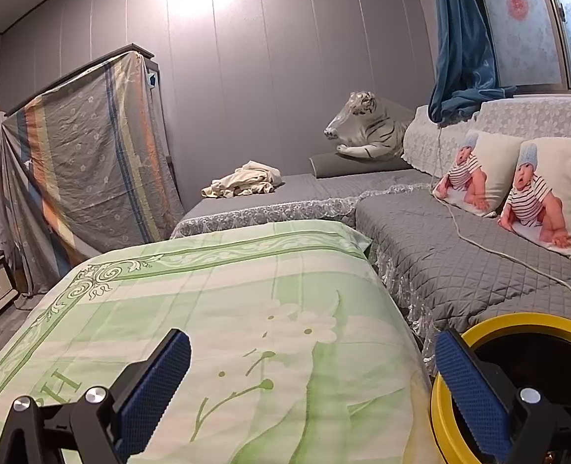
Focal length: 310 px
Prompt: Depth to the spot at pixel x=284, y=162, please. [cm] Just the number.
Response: 238

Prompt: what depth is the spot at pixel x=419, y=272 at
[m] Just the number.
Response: 0.74

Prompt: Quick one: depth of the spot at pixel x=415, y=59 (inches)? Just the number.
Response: 83

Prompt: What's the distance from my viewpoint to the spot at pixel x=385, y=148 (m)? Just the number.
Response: 2.09

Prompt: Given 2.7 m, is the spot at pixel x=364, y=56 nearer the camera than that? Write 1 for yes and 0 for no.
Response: 1

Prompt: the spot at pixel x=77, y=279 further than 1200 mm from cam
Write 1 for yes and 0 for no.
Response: 0

